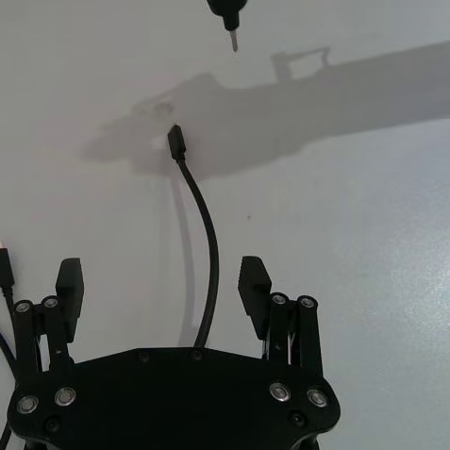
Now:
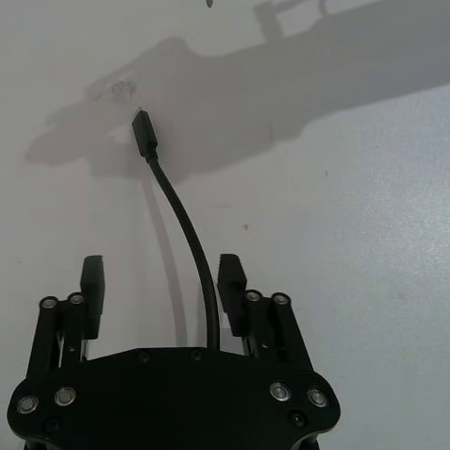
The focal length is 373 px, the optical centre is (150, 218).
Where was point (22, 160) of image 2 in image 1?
[77, 157]
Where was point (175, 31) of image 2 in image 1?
[208, 69]
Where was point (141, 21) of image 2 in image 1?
[183, 59]
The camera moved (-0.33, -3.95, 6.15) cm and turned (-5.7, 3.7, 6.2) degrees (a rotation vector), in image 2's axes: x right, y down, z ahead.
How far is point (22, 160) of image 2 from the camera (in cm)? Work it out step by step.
In image 1: (77, 157)
Lens distortion: small
With the camera's turn undone = (77, 157) rotated by (5.7, -3.7, -6.2) degrees = (41, 127)
Parallax in y = 127 - 160 = -33 px
Pixels from centre = 127 - 218 = -91 px
Depth = (focal length * move down - pixels from centre * move ahead) / parallax = (373 * (-3.95) - (-91) * 6.15) / (-33) = (-1473.35 - (-559.65)) / (-33) = -913.7 / (-33) = 27.7 cm
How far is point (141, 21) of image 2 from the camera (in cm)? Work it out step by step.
In image 1: (183, 59)
Lens distortion: small
With the camera's turn undone = (183, 59) rotated by (5.7, -3.7, -6.2) degrees = (140, 12)
Parallax in y = 12 - 21 = -9 px, too small to triangulate
Estimated depth: about 28.6 cm
